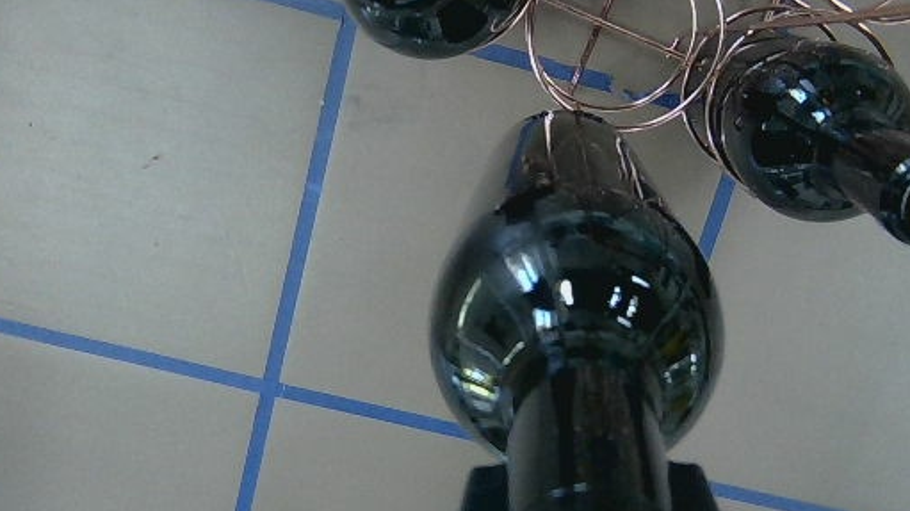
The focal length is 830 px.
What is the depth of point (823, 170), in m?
0.30
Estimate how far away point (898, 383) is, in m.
0.53
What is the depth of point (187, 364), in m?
0.52
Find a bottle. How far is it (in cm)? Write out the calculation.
Location: (814, 123)
Endpoints: (830, 220), (870, 51)
Size in the image = √((870 - 830)² + (220 - 51)²) = 174 px
Real size ≈ 6.7 cm
Distance from the camera = focal length × real size / size in the image = 830 × 6.7 / 174 = 32.0 cm
